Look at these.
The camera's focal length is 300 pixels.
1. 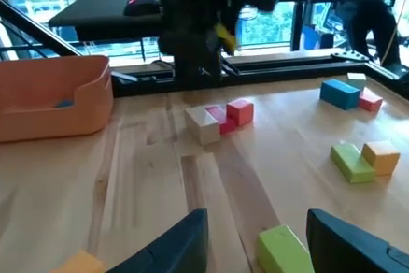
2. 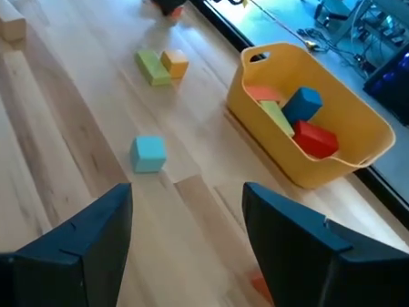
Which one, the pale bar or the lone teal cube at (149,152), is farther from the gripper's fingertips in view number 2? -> the pale bar
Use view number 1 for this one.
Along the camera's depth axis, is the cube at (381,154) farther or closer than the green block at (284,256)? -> farther
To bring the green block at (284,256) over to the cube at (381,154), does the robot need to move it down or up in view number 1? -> up
